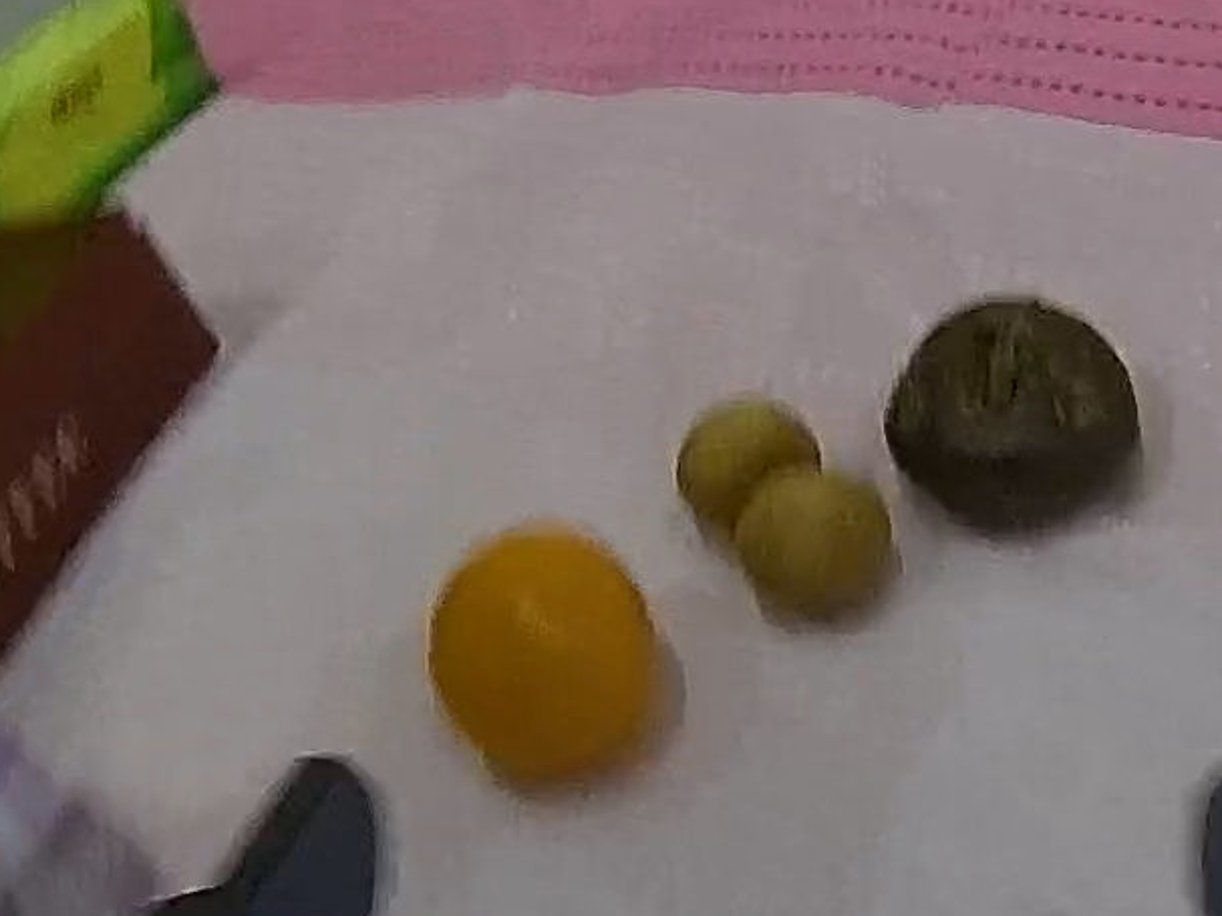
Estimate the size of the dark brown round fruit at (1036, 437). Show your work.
Physical size ~ 4.0 cm
Endpoints: (930, 331), (1097, 498)
Size in pixels = sqrt((1097 - 930)**2 + (498 - 331)**2) = 236 px
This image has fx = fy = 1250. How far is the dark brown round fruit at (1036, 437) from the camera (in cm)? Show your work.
Depth = focal length * physical size / size in pixels = 1250 * 4.0 / 236 = 21.2 cm
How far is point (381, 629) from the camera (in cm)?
23.1
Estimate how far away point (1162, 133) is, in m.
0.278
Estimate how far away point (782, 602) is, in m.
0.203
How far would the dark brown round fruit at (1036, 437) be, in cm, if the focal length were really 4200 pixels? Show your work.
Depth = focal length * physical size / size in pixels = 4200 * 4.0 / 236 = 71.2 cm
